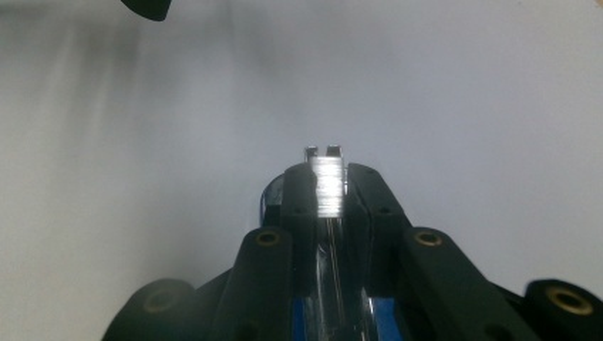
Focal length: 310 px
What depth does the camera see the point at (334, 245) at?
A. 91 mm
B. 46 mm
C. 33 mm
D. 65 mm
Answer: A
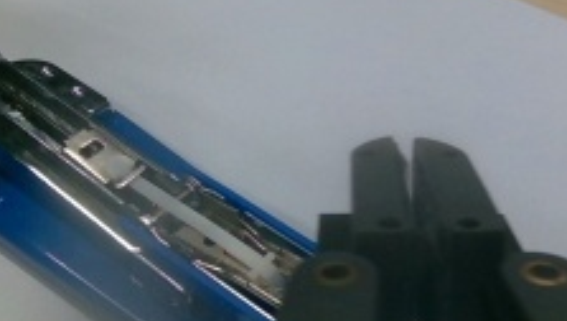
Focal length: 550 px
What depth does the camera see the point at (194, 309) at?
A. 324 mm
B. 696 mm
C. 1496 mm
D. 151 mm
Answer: D
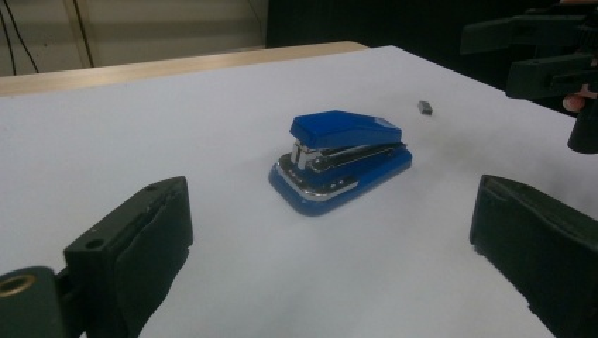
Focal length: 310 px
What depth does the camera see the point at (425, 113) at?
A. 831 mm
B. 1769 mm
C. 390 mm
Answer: C
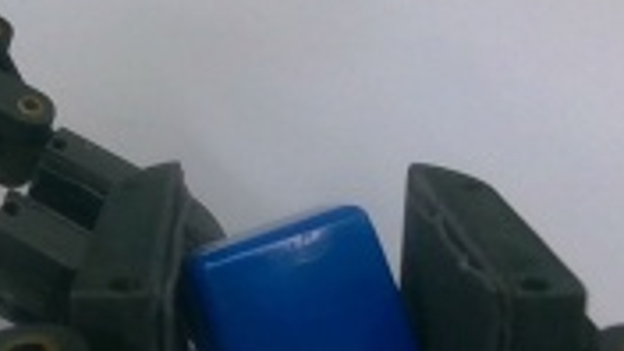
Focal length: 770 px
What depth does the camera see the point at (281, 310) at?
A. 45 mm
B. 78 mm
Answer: B
